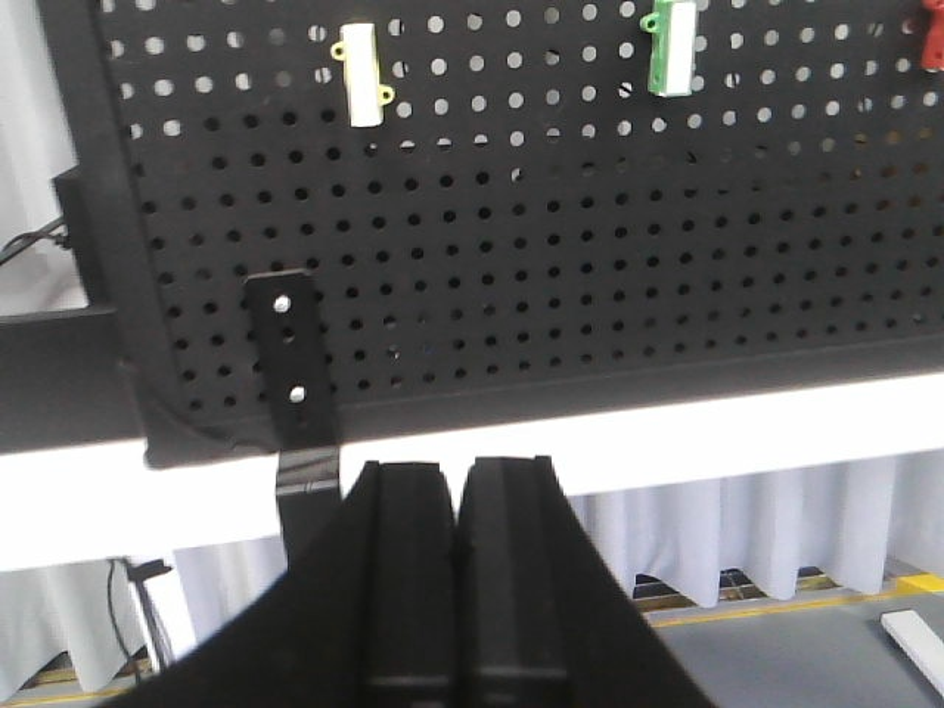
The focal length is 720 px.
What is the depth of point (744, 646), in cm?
129.0
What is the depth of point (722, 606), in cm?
136.4
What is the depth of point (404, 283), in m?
0.339
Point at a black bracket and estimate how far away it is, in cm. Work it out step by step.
Location: (280, 298)
Edges: (272, 418), (333, 409)
Apparent size = sqrt((333 - 272)**2 + (418 - 409)**2) = 62 px
True size ~ 3.0 cm
Distance = focal length * true size / apparent size = 720 * 3.0 / 62 = 34.8 cm
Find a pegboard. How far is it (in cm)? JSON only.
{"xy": [546, 224], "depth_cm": 33.5}
